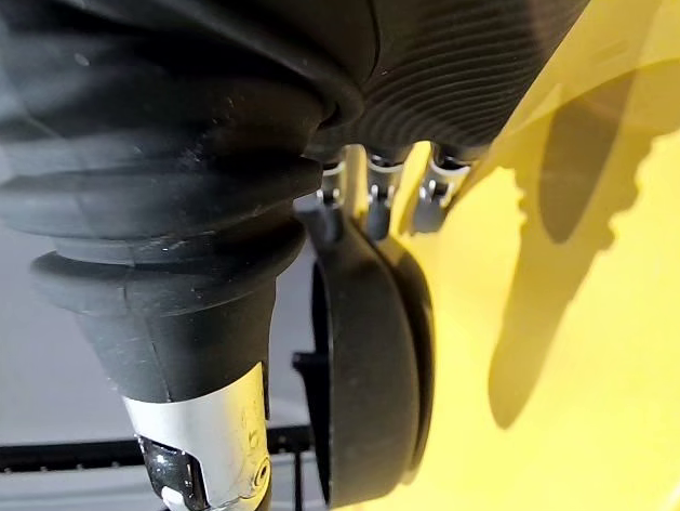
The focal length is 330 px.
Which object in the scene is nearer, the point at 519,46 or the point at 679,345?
the point at 519,46

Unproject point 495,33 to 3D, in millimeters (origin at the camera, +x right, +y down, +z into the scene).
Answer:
(31, -44, 68)

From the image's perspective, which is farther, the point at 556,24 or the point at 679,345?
the point at 679,345

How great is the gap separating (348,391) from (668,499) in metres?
0.157

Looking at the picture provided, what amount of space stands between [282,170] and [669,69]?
0.487ft

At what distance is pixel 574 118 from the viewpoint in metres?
0.147

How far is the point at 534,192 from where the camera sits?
164 mm

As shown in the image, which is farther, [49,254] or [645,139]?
[645,139]

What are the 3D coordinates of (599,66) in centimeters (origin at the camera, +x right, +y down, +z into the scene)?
(10.5, -7.7, 13.7)

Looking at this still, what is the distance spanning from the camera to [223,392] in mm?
80

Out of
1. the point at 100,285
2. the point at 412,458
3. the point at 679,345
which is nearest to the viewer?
the point at 100,285

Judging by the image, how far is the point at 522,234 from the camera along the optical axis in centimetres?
17.0

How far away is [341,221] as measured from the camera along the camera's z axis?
204 millimetres

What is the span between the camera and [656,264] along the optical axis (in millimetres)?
125

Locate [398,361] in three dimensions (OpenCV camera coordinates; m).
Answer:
(0.040, 0.073, 0.222)

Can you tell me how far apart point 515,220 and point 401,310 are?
88 millimetres

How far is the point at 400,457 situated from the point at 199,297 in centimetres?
24.8

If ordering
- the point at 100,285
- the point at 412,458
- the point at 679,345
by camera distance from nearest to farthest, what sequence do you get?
the point at 100,285, the point at 679,345, the point at 412,458

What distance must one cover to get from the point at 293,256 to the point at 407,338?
168 mm

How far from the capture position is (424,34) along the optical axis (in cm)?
6.5

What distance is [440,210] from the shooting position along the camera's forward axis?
0.190 metres

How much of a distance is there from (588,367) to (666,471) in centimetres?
4.4

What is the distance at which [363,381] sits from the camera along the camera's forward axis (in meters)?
0.218
